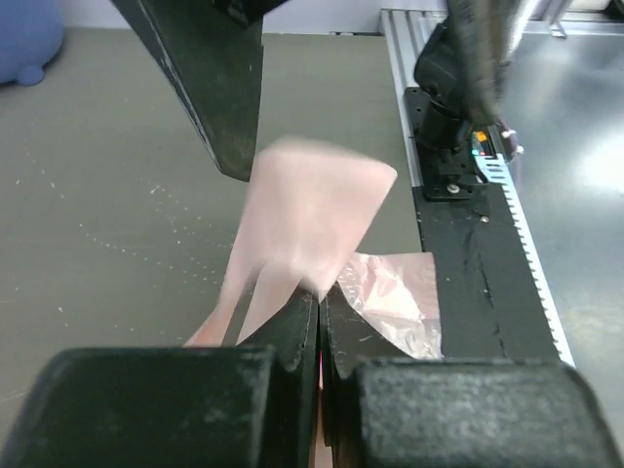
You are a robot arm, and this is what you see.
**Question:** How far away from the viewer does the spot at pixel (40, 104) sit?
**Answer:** 51.7 cm

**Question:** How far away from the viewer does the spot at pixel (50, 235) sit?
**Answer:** 41.5 cm

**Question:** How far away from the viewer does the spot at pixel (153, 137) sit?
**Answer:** 49.4 cm

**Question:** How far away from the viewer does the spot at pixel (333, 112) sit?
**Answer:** 53.2 cm

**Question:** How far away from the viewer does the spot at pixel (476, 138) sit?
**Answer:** 52.1 cm

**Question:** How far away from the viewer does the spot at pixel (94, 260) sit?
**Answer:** 40.1 cm

